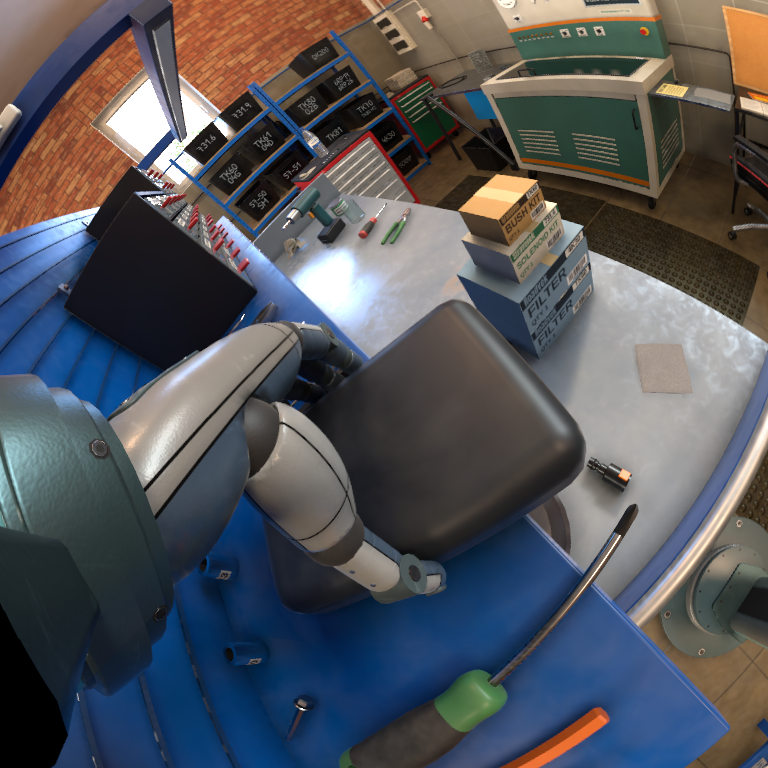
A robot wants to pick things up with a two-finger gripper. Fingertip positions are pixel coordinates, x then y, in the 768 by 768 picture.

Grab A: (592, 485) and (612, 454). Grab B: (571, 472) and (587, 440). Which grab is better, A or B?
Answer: A

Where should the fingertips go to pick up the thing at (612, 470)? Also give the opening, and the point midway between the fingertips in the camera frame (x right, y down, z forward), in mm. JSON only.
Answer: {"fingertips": [[598, 488], [616, 459]], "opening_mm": 49, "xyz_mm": [325, 130, 396]}

